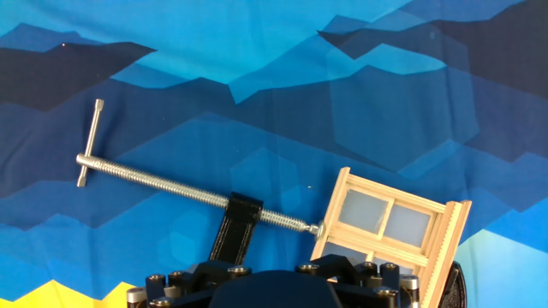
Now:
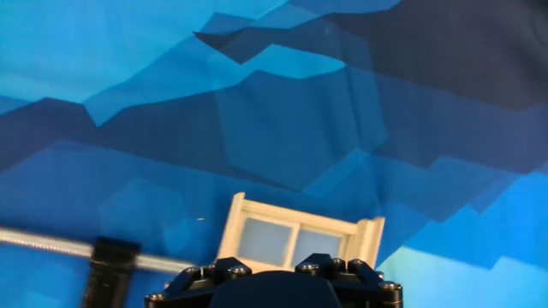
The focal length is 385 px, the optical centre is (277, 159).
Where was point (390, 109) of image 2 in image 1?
[482, 106]
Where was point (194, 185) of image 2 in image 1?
[307, 158]
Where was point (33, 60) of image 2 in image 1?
[192, 47]
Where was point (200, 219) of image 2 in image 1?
[309, 187]
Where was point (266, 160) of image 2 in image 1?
[369, 142]
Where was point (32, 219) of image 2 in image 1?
[180, 173]
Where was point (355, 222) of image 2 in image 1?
[444, 203]
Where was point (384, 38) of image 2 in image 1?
[483, 44]
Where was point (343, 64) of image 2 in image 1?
[444, 65]
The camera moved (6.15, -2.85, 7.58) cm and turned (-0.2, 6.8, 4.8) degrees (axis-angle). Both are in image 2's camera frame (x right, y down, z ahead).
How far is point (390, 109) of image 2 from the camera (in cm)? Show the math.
Match in image 1: (482, 106)
Lens distortion: small
Without the rotation = (482, 106) rotated by (0.2, -6.8, -4.8) degrees = (422, 93)
Parallax in x = 422 - 390 = 32 px
Pixels from centre = 422 - 277 = 145 px
Depth = (focal length · move right - pixels from centre · move ahead) / parallax = (385 · 6.15 - 145 · 7.58) / 32 = (2367.75 - 1099.1) / 32 = 1268.65 / 32 = 39.6 cm
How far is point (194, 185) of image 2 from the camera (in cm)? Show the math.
Match in image 1: (307, 158)
Lens distortion: small
Without the rotation = (307, 158) rotated by (0.2, -6.8, -4.8) degrees = (261, 156)
Parallax in x = 261 - 194 = 67 px
Pixels from centre = 261 - 277 = -16 px
Depth = (focal length · move right - pixels from centre · move ahead) / parallax = (385 · 6.15 - (-16) · 7.58) / 67 = (2367.75 - (-121.28)) / 67 = 2489.03 / 67 = 37.1 cm
